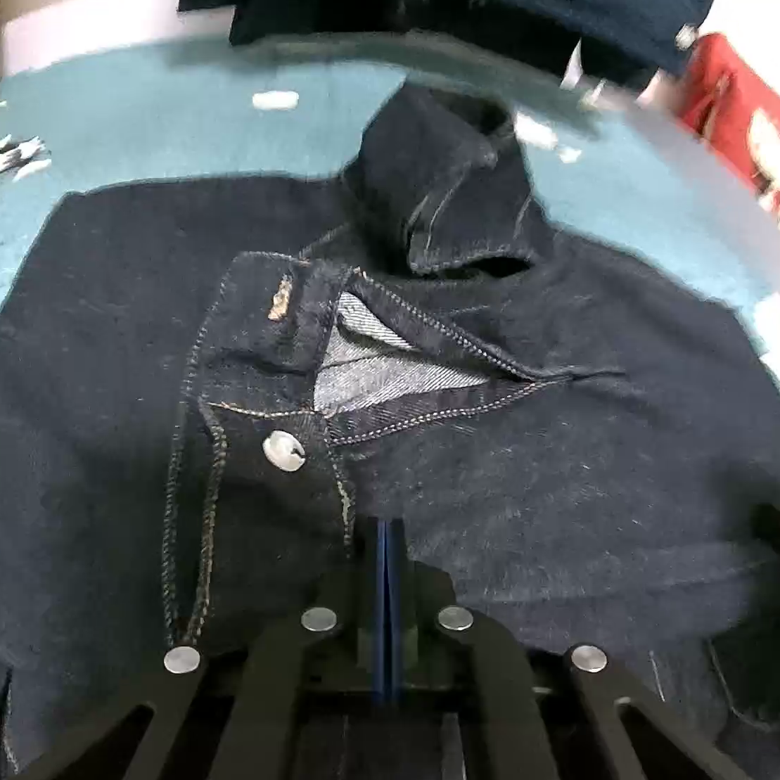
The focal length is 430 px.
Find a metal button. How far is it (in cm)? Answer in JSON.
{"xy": [285, 451], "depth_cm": 14.1}
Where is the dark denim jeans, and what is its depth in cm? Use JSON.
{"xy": [520, 482], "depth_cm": 15.8}
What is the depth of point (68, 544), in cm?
11.1
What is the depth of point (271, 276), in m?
0.172
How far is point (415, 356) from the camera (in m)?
0.169
